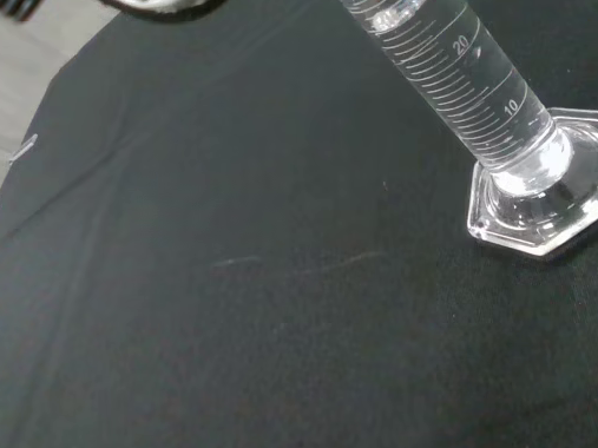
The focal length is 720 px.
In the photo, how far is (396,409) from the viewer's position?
242mm

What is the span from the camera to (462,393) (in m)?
0.228

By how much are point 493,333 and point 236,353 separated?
127 mm

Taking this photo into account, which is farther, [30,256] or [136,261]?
[30,256]

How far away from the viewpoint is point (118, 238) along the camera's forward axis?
0.484m

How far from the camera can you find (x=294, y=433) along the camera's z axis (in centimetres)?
26.8

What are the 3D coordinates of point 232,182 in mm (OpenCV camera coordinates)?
(-38, -24, 417)

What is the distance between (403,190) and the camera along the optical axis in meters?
0.306

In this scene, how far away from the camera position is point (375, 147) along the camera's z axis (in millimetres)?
338

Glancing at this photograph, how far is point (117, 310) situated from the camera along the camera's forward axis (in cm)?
42.4

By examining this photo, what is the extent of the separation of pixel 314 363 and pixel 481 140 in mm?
110

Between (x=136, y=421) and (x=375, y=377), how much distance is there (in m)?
0.142

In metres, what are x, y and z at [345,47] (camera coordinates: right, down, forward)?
(0.026, -0.102, 0.416)

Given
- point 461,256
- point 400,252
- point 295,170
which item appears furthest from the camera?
point 295,170

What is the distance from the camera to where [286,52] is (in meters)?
0.468

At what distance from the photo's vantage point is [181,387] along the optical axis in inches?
13.16

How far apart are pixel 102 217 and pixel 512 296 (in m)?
0.362

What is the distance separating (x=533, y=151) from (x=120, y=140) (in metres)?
0.429

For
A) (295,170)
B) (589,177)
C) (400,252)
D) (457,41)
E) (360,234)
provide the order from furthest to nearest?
(295,170) → (360,234) → (400,252) → (589,177) → (457,41)

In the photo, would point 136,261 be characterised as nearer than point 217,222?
No

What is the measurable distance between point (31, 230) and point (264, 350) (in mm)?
387

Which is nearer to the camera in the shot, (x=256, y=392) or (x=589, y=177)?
(x=589, y=177)

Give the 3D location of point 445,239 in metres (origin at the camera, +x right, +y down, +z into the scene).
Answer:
(0.055, 0.006, 0.272)
